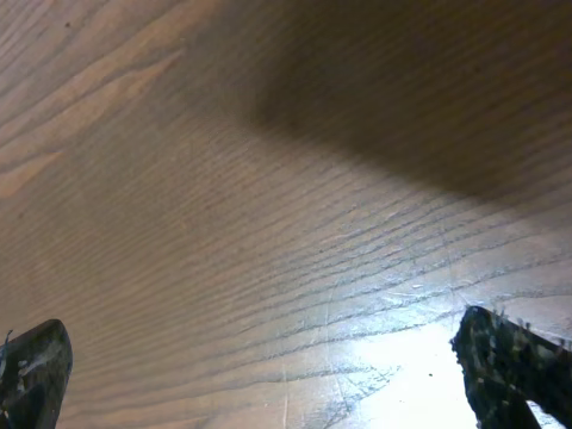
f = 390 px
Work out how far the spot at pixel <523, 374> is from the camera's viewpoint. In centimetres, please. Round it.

8 centimetres from the camera.

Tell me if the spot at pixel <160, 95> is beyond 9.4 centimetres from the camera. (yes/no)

yes

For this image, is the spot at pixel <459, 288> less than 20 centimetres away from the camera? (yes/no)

yes

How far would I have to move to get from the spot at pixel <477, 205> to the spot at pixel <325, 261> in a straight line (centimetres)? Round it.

The distance is about 7 centimetres.

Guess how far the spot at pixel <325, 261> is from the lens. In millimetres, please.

It's roughly 180 millimetres from the lens.

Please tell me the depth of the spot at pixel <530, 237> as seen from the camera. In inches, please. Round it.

Somewhere near 6 inches.

